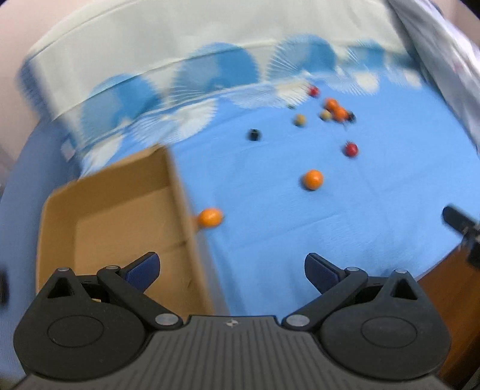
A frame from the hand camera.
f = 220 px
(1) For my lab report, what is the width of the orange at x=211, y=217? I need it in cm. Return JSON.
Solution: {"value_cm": 5}
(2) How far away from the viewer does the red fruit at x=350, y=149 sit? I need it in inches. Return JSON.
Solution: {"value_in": 17}
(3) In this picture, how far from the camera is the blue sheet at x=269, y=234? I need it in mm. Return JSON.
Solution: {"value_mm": 364}
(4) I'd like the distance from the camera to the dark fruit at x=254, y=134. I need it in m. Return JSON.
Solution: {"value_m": 0.48}
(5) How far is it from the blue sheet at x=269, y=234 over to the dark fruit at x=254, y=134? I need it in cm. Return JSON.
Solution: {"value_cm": 23}
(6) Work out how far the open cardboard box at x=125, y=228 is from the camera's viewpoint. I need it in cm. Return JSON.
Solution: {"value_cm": 38}
